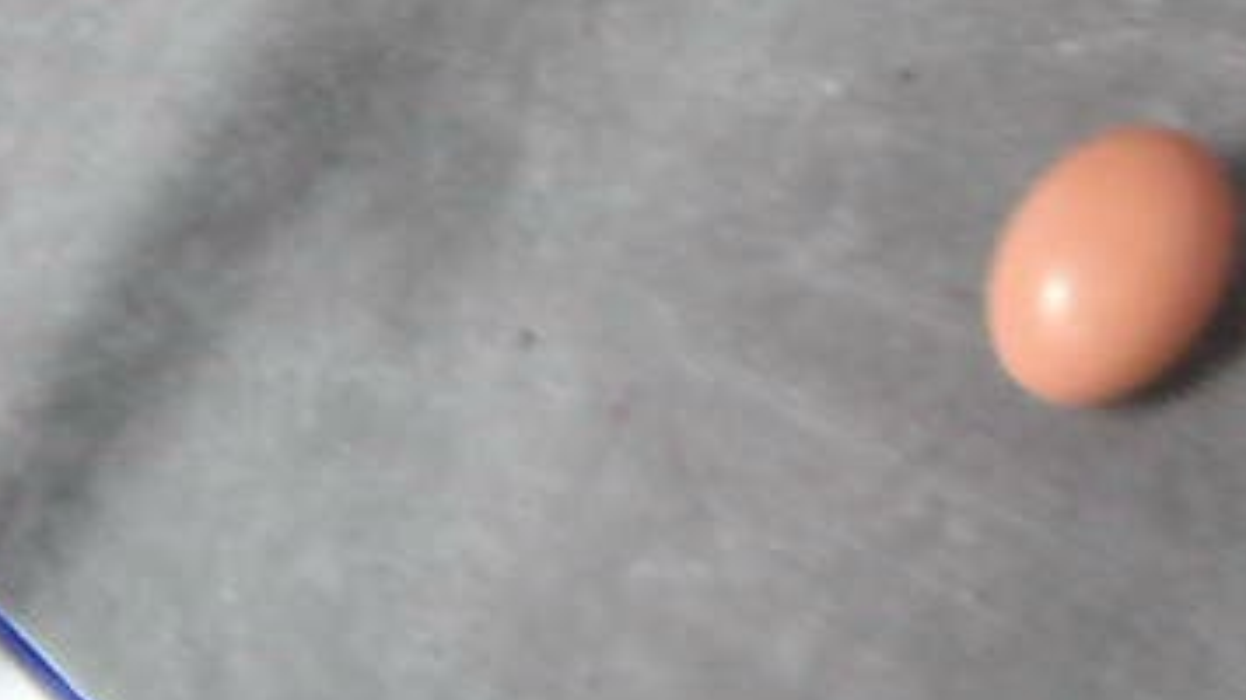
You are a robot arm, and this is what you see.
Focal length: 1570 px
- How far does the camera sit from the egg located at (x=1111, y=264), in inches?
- Somewhere near 11.9 inches.
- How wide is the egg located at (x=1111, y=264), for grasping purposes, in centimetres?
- 5.8 centimetres
